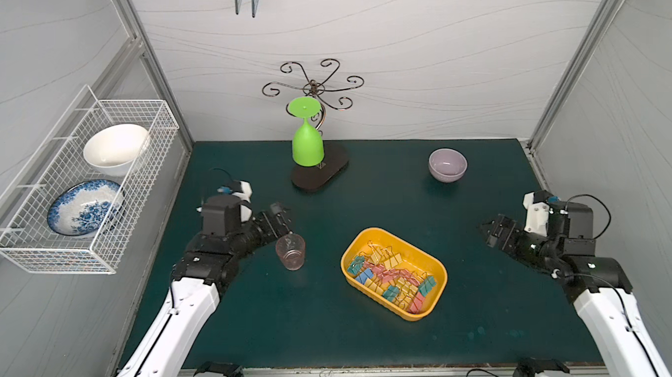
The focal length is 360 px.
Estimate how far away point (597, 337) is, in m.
0.50
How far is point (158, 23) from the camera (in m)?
0.94
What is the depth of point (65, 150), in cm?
68.1
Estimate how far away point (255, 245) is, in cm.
69.6
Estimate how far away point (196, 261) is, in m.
0.56
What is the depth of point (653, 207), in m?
0.80
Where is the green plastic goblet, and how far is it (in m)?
(308, 141), 0.914 m
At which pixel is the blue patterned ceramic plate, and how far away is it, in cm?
(91, 206), 66.6 cm
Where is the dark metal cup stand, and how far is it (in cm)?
(336, 159), 118.3 cm
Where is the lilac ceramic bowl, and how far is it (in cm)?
(446, 164), 114.5 cm
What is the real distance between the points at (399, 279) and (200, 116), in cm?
80.4
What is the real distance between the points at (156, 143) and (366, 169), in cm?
61.5
